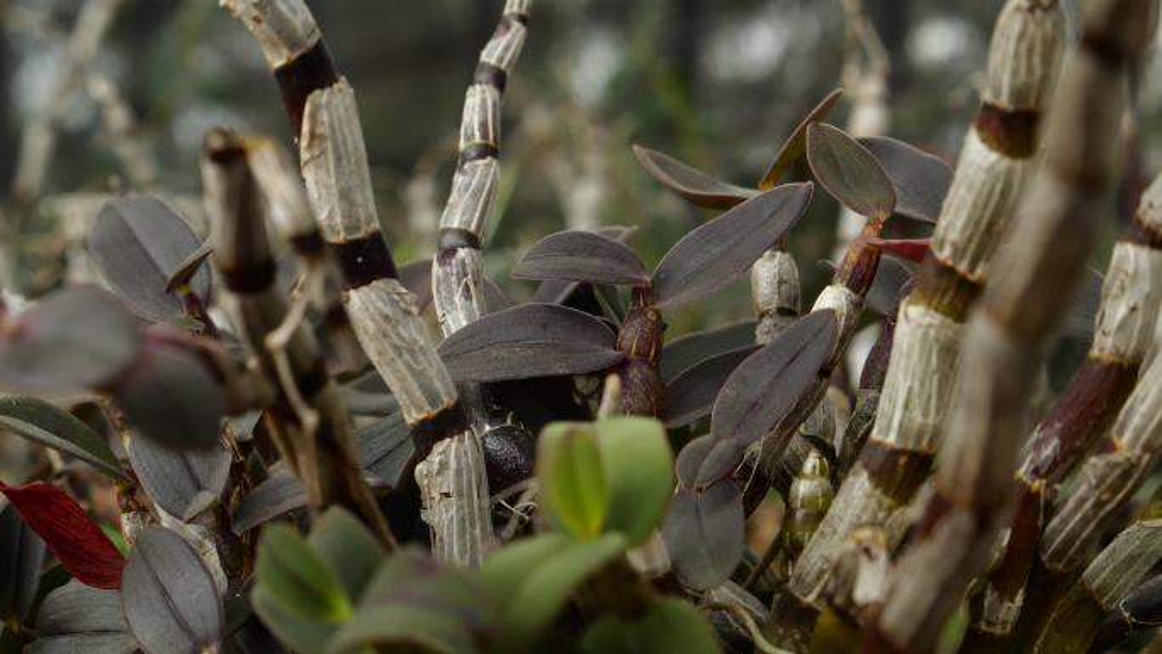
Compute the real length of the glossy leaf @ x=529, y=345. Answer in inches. It comes to about 2.0 in.
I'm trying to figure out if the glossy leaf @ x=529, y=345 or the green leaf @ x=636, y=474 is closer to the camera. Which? The green leaf is nearer the lens.
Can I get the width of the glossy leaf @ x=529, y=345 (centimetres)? Around 2.1 cm, I'd say.
